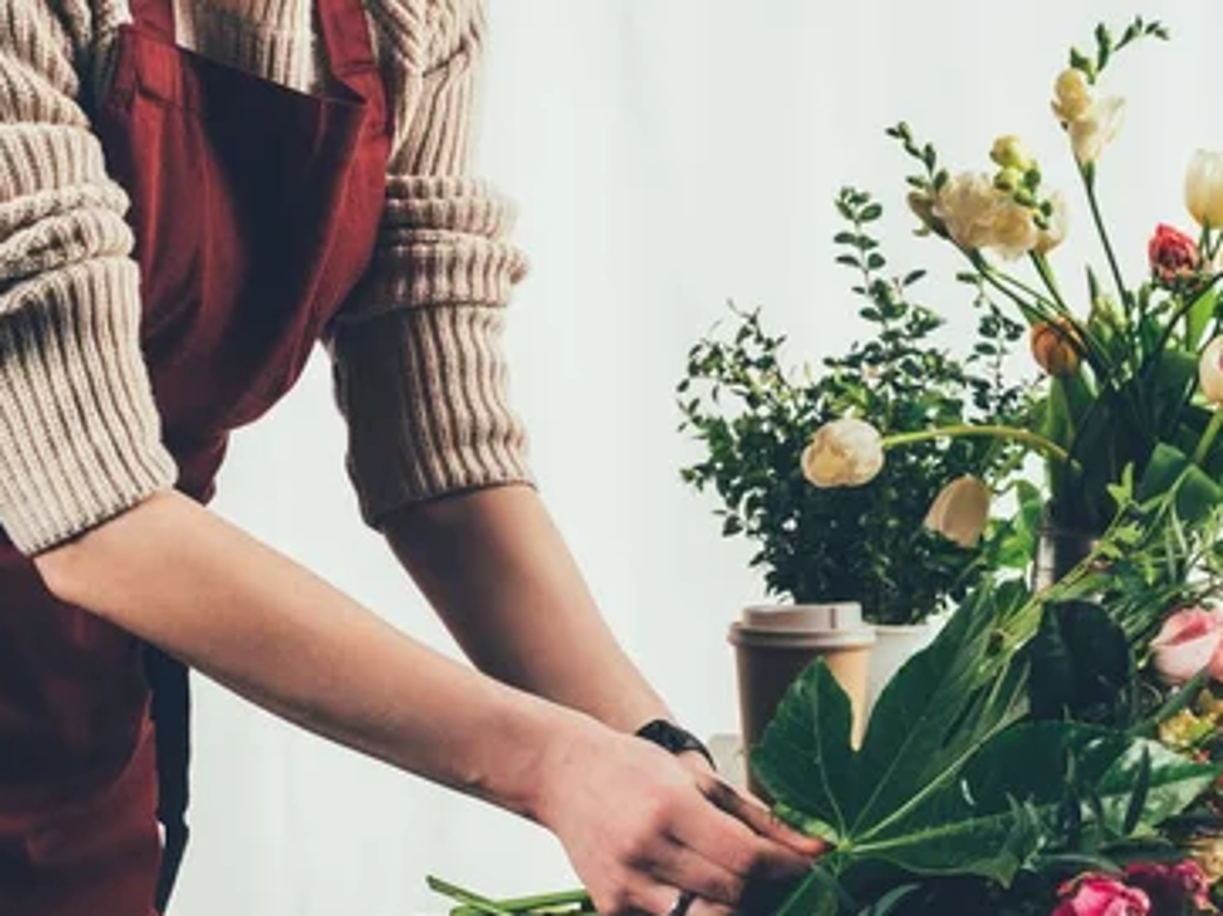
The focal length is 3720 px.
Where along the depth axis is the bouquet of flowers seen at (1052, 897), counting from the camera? 5.3 feet
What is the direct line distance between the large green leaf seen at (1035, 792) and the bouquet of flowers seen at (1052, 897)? 0.2 feet
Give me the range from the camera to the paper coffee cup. 6.8 feet
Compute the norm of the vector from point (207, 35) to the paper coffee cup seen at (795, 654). 1.5 feet
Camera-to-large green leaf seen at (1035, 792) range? 5.2 feet
